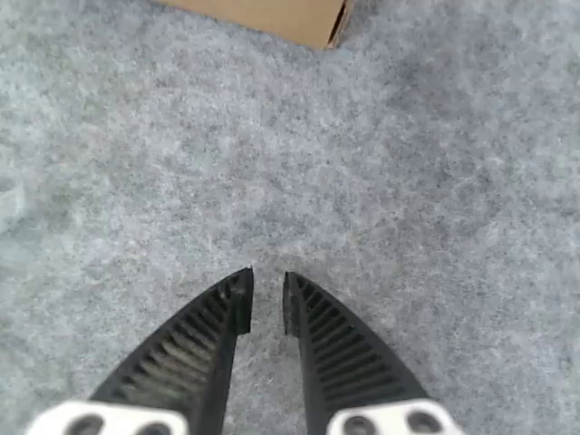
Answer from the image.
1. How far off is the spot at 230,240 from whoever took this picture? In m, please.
About 0.138 m.
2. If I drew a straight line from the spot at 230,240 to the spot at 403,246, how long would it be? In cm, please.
6.0 cm
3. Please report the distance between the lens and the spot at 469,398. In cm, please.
Roughly 14.2 cm.
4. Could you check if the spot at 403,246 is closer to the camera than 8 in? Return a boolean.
True
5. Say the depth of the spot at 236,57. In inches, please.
Approximately 5.7 in.
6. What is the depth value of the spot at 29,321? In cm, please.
It's about 13.0 cm away.
